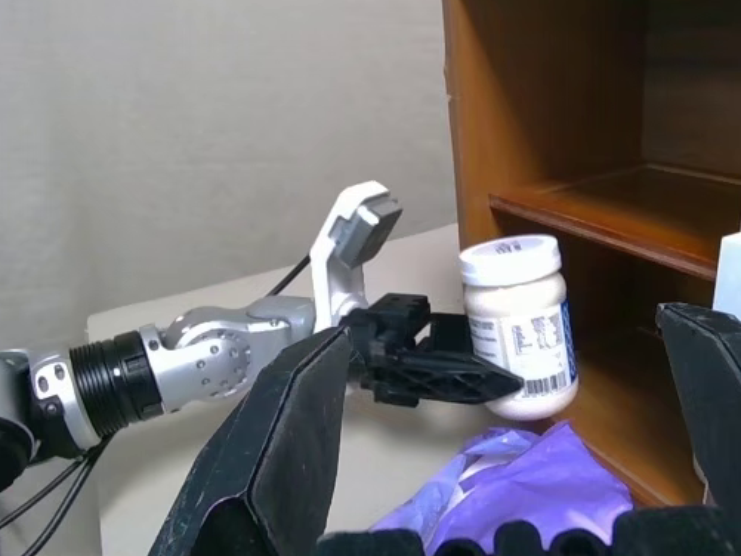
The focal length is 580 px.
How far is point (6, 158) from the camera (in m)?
0.75
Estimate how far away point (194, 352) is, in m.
0.34
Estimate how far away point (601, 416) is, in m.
0.41
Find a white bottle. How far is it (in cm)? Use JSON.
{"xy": [516, 290], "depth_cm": 30.3}
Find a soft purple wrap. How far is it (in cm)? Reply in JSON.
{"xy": [513, 475], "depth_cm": 27.3}
